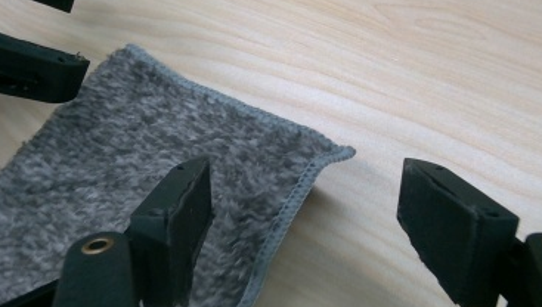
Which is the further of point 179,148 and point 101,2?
point 101,2

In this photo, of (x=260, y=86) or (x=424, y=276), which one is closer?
(x=424, y=276)

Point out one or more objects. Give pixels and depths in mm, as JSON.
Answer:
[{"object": "towel", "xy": [112, 151], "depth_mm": 165}]

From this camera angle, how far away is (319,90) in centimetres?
17.1

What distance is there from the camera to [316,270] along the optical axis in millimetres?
133

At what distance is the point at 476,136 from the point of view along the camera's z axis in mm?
148

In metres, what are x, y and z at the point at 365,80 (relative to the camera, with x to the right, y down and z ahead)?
(0.050, -0.039, 0.170)

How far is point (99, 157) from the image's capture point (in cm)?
16.5

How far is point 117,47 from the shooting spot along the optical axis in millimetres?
208

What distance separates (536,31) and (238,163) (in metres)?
0.172

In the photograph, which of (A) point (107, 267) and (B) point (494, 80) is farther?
(B) point (494, 80)

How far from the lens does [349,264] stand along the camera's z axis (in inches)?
5.21

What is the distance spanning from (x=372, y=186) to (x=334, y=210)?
0.068ft

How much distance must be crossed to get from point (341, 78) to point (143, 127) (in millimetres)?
107

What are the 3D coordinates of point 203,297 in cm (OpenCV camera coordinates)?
(-2.5, 5.3, 11.7)

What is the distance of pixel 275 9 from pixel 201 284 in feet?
0.540

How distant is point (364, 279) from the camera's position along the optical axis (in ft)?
0.423

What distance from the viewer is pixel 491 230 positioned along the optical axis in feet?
0.211
